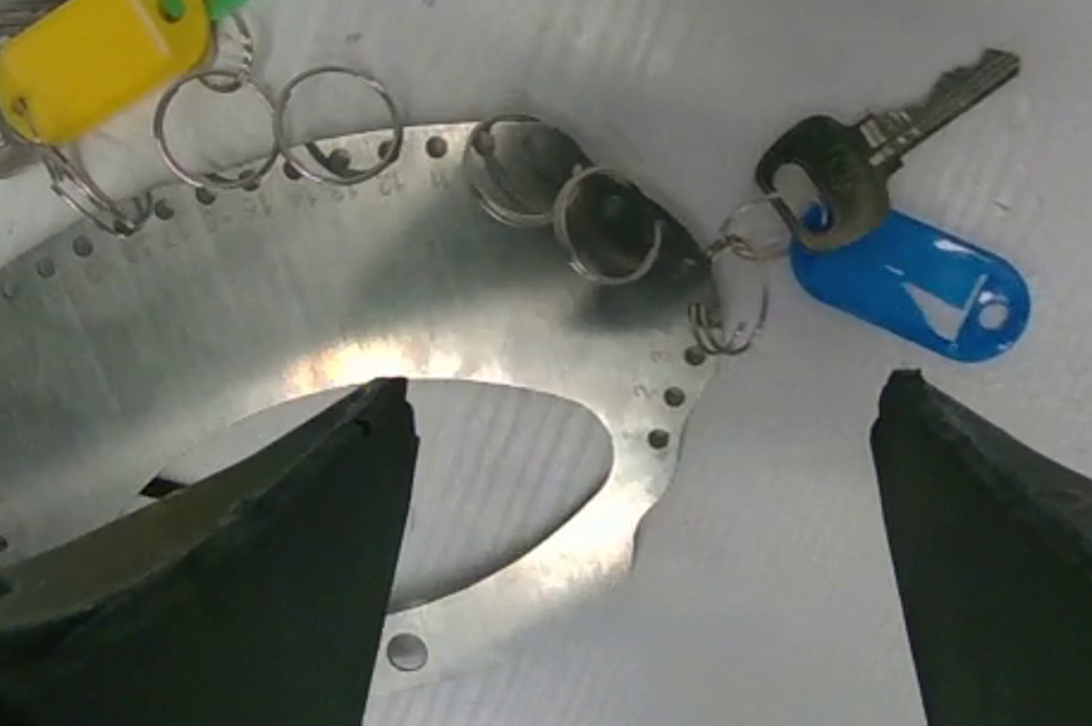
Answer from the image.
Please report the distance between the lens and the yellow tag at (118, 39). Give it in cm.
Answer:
19.7 centimetres.
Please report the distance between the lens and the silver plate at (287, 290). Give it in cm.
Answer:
21.3 centimetres.
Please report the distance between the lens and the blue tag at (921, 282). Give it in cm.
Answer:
20.1 centimetres.
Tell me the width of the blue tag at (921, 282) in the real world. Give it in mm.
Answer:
22 millimetres.
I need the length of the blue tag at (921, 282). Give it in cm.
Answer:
4.0 centimetres.
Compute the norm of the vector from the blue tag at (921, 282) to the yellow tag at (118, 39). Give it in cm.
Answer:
16.2 centimetres.
